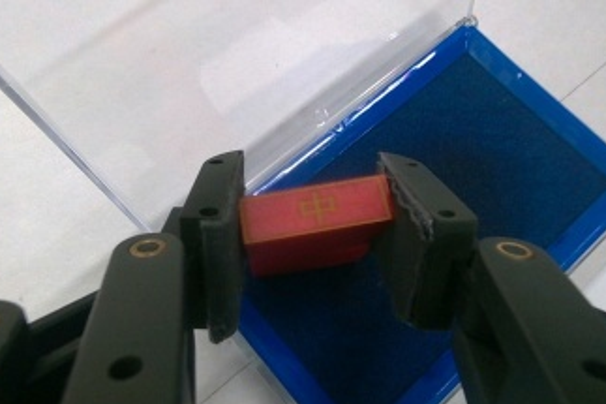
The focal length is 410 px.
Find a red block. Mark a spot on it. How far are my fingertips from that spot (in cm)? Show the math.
Where the fingertips would meet: pixel (299, 207), depth ~ 10.8 cm
Red block: pixel (316, 220), depth ~ 7.9 cm
Ahead = object depth - fingertip depth = 7.9 - 10.8 = -2.9 cm
Right of the fingertips ~ 0.2 cm
Down from the fingertips ~ 0.4 cm
Total distance = sqrt(ahead**2 + right**2 + down**2) = sqrt((-2.9)**2 + 0.2**2 + 0.4**2) = 2.9 cm
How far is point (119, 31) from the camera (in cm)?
16.3
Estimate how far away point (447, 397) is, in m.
0.115
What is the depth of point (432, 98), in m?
0.142
